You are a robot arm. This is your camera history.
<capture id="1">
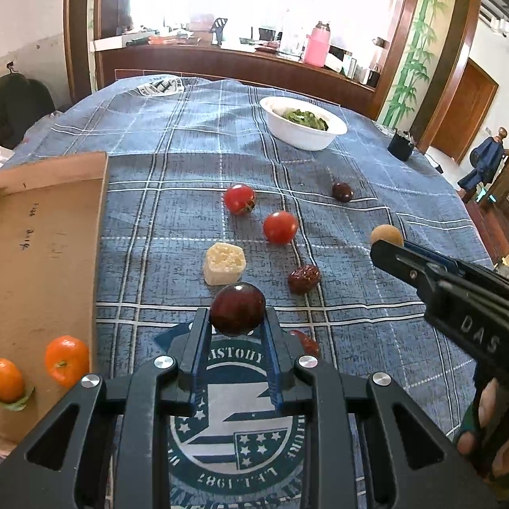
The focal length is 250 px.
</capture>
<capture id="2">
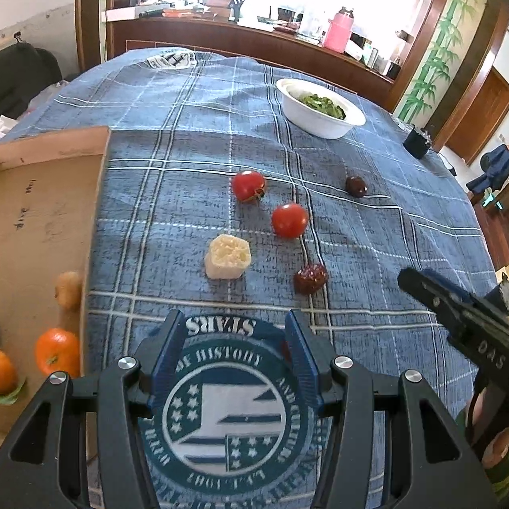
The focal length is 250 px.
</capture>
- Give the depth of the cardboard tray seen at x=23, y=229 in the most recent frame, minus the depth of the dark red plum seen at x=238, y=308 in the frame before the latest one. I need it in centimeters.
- 6.2 centimetres.
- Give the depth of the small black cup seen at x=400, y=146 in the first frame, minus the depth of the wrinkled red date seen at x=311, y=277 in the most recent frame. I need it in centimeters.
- 24.1 centimetres.
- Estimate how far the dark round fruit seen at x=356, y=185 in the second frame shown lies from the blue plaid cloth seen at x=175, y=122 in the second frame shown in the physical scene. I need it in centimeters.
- 24.6 centimetres.
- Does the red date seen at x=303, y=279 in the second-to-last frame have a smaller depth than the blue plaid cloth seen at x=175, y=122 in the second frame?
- Yes.
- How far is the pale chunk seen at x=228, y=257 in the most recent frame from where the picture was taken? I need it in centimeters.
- 17.6 centimetres.
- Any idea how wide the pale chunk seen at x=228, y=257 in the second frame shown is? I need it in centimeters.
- 3.4 centimetres.
